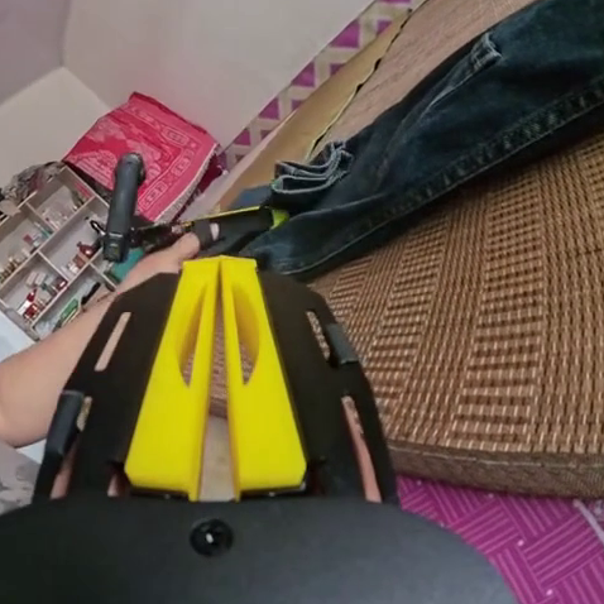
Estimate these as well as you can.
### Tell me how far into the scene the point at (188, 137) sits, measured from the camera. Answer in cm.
approximately 356.8 centimetres

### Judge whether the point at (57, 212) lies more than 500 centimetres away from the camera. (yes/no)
no

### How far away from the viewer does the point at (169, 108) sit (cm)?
approximately 349.8 centimetres

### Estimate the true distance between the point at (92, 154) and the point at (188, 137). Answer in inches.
approximately 43.3 inches

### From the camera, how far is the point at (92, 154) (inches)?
approximately 123.1 inches

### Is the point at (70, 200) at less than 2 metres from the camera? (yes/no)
no

